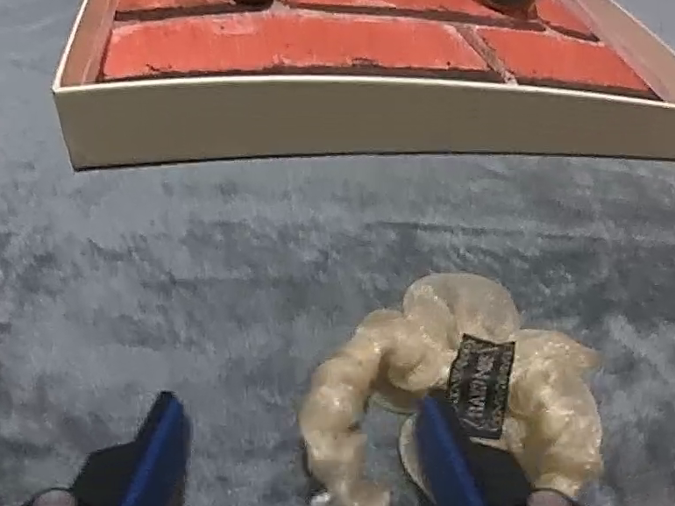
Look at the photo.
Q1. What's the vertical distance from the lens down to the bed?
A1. about 13.1 cm

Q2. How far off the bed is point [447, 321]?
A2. about 1.8 cm

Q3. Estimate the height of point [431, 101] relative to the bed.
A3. about 2.5 cm

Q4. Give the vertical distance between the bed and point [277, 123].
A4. about 1.6 cm

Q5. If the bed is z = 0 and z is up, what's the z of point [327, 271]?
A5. about 0.0 cm

